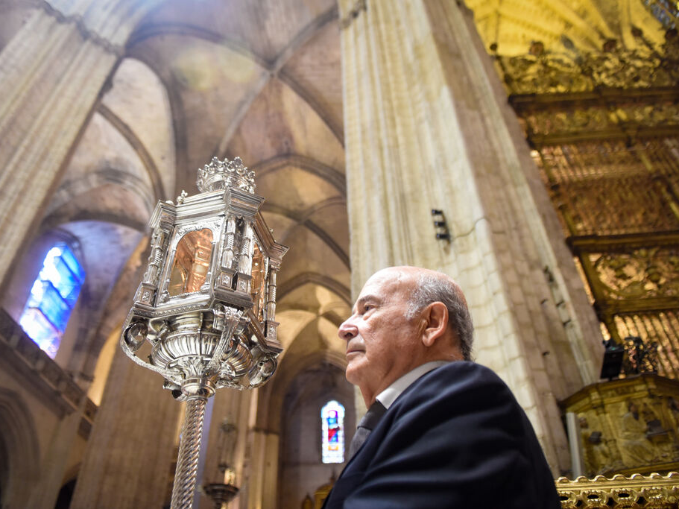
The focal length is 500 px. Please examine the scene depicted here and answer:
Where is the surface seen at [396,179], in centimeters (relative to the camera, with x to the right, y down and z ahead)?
(49, -65, 442)

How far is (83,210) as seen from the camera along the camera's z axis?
556 inches

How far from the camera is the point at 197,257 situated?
3.02 m

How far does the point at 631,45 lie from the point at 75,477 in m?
16.3

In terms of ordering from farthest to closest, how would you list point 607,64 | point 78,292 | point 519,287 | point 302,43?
point 78,292 > point 302,43 > point 607,64 > point 519,287

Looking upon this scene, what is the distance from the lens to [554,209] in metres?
4.99

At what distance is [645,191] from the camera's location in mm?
5622

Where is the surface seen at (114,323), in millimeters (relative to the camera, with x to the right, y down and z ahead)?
(-6824, 2078, 15038)

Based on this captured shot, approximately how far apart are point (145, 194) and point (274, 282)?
11.3 metres

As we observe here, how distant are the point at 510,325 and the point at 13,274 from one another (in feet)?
18.0

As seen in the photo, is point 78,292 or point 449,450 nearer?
point 449,450

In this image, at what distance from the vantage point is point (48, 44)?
7.00m

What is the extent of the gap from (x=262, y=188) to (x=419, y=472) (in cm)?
1395

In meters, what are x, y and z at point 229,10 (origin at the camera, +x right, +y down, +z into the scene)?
(-2.55, -5.64, 11.53)

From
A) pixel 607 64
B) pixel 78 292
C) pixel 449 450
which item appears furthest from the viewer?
pixel 78 292

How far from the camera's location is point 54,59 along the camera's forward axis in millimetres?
6952

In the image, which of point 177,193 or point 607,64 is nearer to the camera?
point 607,64

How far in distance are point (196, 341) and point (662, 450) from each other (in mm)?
2497

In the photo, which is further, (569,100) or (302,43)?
(302,43)

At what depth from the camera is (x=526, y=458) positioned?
785 millimetres

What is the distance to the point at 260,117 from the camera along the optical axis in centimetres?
1322

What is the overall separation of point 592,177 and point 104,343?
13763mm

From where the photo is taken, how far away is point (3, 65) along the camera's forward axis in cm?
634
